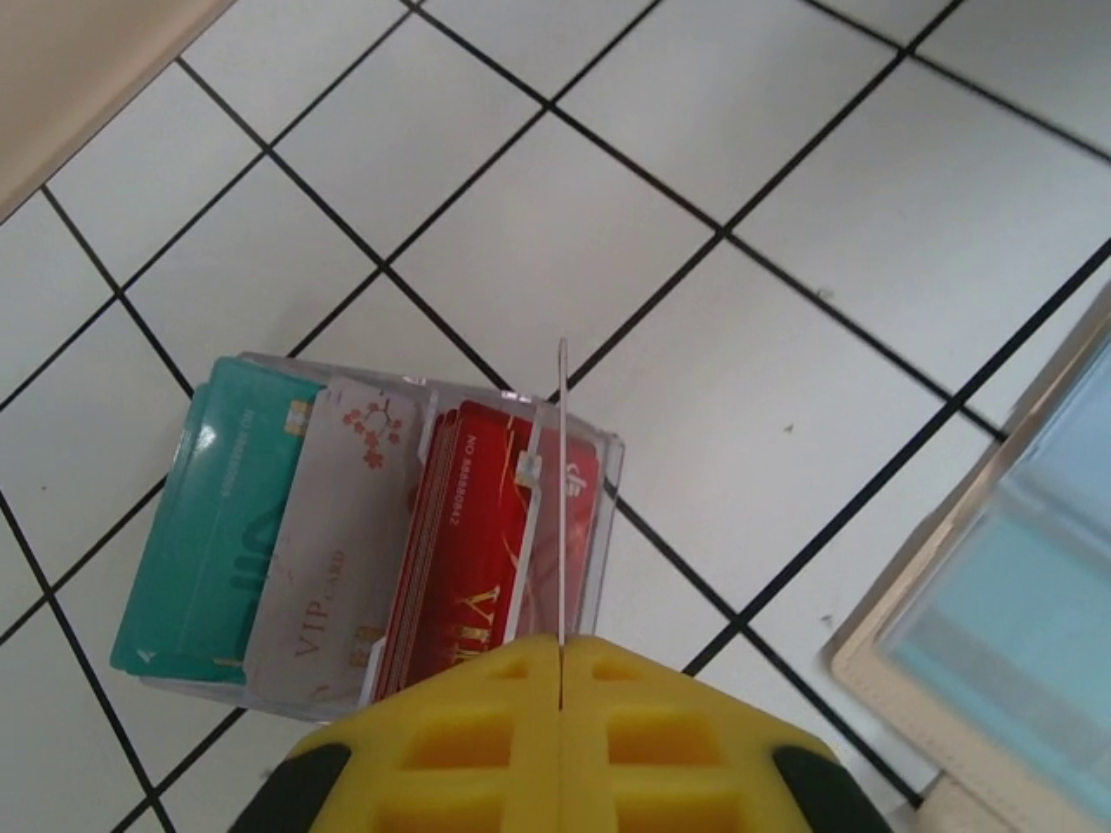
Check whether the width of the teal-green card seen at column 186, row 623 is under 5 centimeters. Yes.
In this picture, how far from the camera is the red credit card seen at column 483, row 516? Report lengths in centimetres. 20.4 centimeters.
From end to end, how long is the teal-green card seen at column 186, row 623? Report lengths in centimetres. 9.2 centimeters.
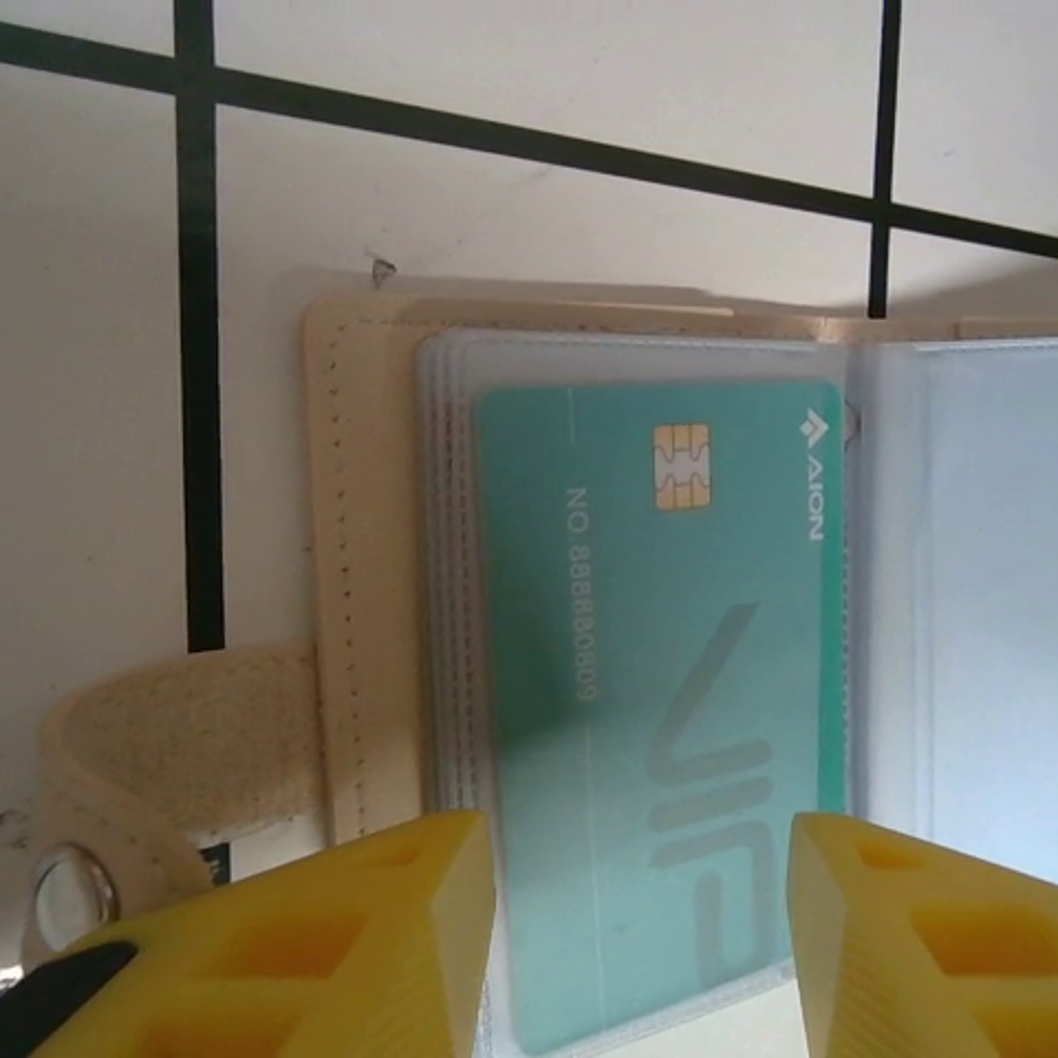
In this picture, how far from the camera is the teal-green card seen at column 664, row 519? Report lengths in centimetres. 11.4 centimeters.
